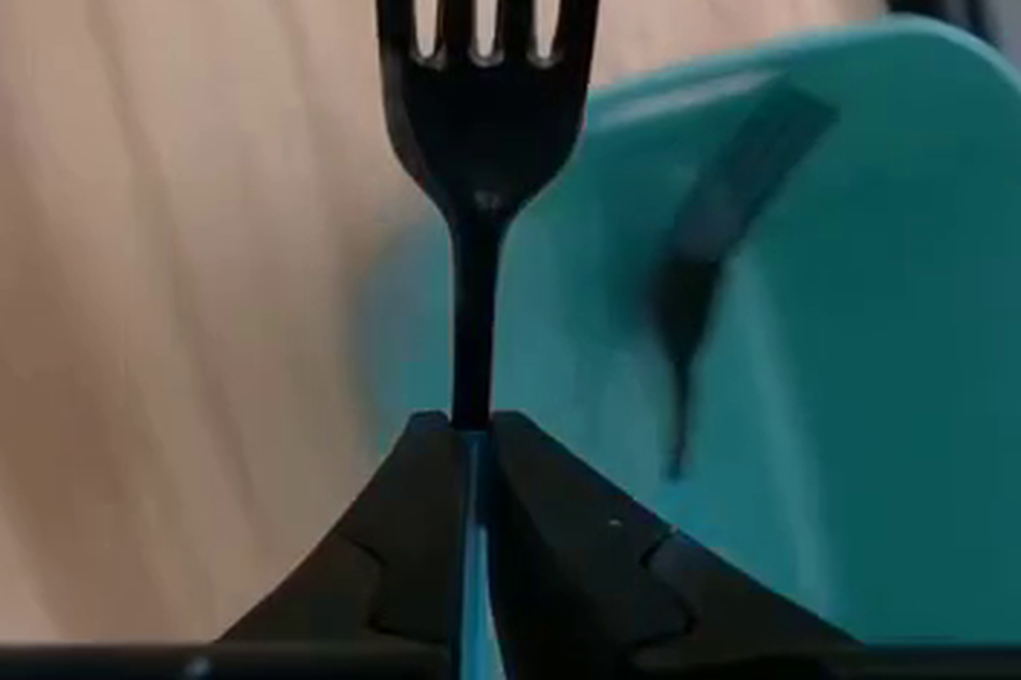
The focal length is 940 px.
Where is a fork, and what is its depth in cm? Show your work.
Location: (481, 108)
Endpoints: (386, 95), (585, 95)
Span in the image = 585 − 386 = 199 px
Physical span ≈ 2.1 cm
Depth = focal length × physical span / span in the image = 940 × 2.1 / 199 = 9.9 cm
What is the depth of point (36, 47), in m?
0.195
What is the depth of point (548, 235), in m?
0.232
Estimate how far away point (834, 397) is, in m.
0.246
